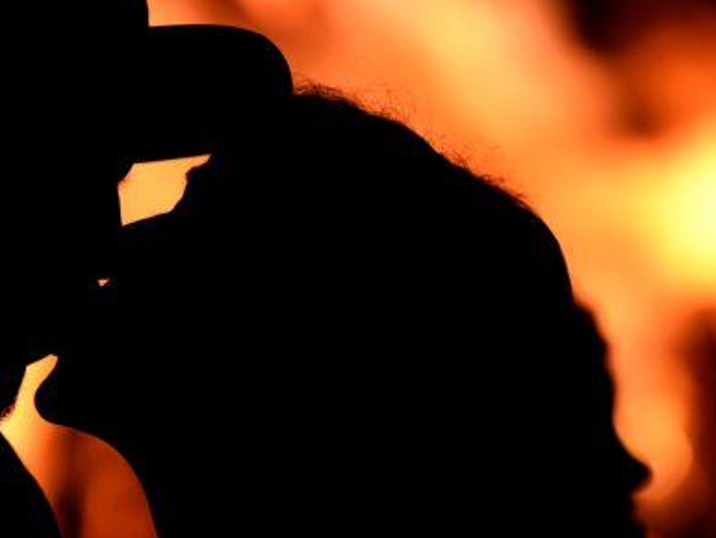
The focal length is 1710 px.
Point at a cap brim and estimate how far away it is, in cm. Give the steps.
Pixel: (199, 88)
Opposite edges: (125, 128), (275, 45)
Apparent size = √((275 − 125)² + (128 − 45)²) = 171 px
Physical size ≈ 7.9 cm
Depth = focal length × physical size ÷ apparent size = 1710 × 7.9 ÷ 171 = 79.0 cm
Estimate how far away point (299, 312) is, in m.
0.800
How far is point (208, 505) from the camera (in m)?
0.787
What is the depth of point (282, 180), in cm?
81.0
